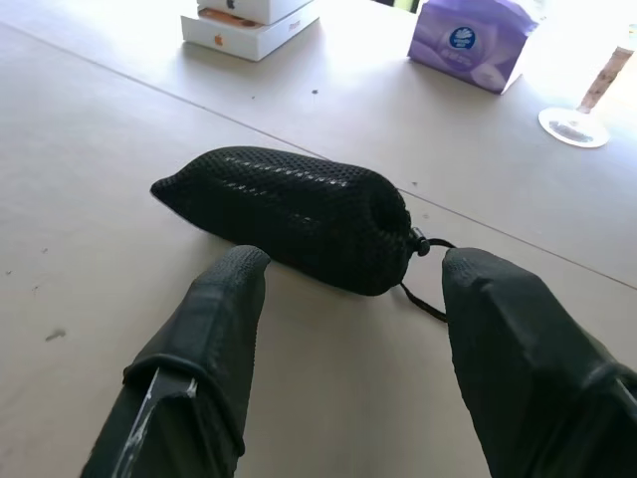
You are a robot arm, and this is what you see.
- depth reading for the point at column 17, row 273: 20 centimeters.
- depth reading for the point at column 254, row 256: 9 centimeters.
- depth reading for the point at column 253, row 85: 38 centimeters.
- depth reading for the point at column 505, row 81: 41 centimeters.
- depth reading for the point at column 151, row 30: 44 centimeters.
